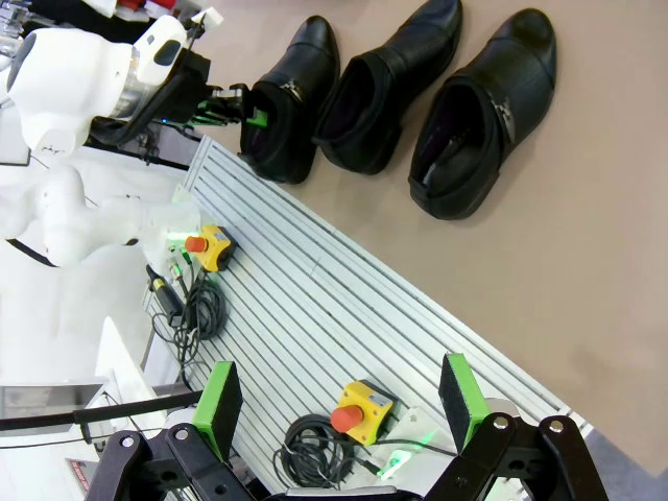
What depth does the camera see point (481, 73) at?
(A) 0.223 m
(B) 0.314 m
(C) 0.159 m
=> B
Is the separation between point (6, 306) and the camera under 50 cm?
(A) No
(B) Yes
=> A
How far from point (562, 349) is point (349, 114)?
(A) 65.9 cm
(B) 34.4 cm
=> B
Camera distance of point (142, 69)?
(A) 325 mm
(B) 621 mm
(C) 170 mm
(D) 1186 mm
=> A
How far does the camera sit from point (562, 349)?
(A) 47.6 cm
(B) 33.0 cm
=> B
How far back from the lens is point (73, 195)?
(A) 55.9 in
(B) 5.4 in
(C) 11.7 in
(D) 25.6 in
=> D
